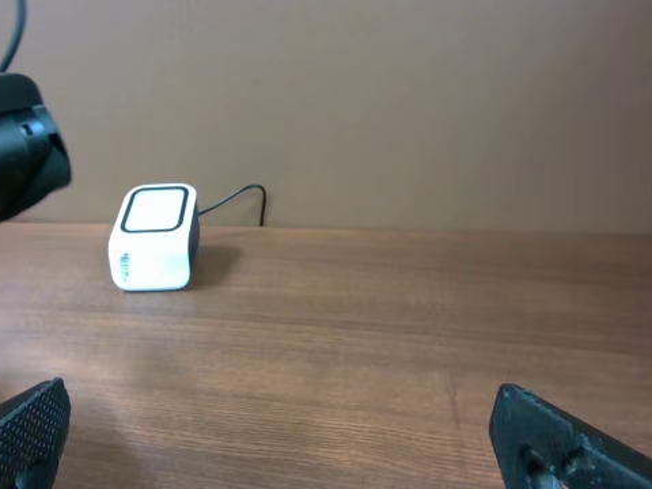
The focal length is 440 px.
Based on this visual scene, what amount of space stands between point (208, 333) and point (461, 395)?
0.225m

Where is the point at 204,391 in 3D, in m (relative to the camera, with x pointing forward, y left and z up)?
(0.344, 0.097, -0.118)

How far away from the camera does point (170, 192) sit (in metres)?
0.520

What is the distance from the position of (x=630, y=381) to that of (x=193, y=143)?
0.536 m

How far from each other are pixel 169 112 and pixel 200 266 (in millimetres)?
220

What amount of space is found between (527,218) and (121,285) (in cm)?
52.1

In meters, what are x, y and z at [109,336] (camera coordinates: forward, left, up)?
(0.404, 0.208, -0.088)

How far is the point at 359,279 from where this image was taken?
50.5 centimetres

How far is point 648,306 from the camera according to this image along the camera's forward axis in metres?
0.460

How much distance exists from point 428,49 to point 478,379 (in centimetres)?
37.3

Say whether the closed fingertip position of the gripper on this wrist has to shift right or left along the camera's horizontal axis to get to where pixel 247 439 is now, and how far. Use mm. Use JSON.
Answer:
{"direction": "left", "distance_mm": 45}

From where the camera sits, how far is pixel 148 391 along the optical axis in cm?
34.2

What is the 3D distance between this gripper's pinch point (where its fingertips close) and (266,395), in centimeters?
26.3

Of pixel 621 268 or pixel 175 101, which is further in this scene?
pixel 175 101

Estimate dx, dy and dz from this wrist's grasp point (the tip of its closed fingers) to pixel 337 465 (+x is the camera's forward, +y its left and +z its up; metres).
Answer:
(0.195, -0.017, -0.109)

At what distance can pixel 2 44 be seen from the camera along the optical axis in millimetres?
546

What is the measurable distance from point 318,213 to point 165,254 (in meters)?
0.241

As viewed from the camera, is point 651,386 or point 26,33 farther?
point 26,33

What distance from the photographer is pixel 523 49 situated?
1.715 ft

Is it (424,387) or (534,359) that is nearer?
(424,387)

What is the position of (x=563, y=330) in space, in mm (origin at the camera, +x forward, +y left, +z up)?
(421, -213, -78)

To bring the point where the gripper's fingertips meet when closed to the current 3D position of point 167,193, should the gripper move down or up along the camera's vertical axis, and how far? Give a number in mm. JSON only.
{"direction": "up", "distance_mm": 96}

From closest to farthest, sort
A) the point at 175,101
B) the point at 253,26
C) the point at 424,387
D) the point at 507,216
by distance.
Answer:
the point at 424,387, the point at 253,26, the point at 175,101, the point at 507,216

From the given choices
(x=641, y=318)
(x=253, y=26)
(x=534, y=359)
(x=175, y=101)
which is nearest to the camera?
(x=534, y=359)

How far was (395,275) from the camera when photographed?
0.512 meters

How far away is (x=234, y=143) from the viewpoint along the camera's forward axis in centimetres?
59.0

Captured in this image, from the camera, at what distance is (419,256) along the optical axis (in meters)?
0.554
